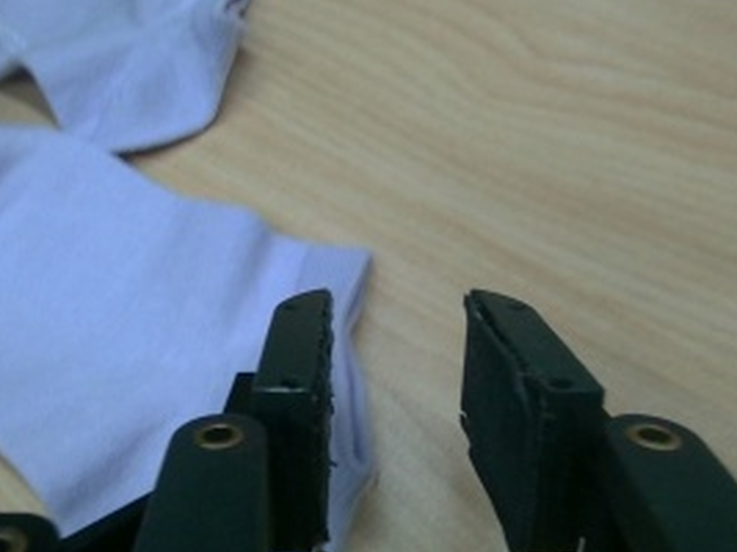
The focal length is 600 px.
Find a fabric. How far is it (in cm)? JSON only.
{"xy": [64, 293], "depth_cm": 16.2}
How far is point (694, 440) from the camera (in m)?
0.068
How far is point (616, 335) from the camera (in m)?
0.141
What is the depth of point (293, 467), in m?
0.075
